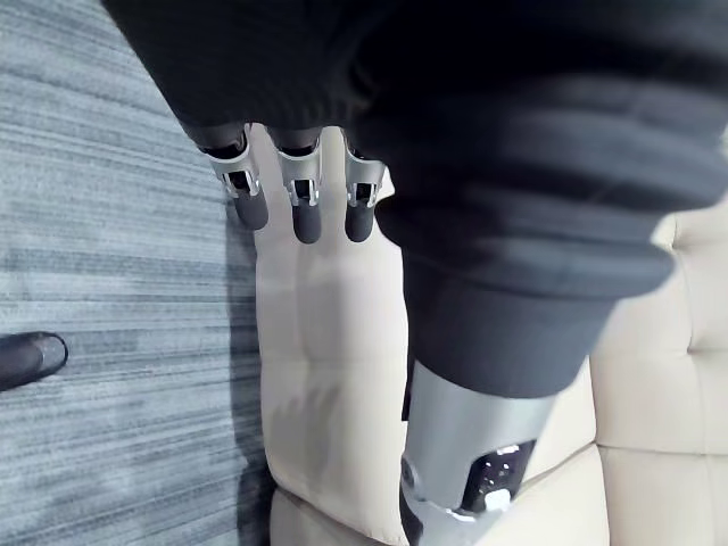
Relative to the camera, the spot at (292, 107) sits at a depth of 0.079m.
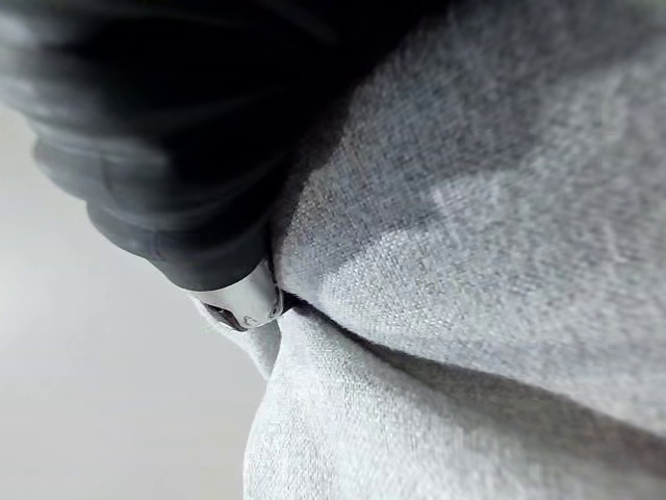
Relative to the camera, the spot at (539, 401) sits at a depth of 0.068m.
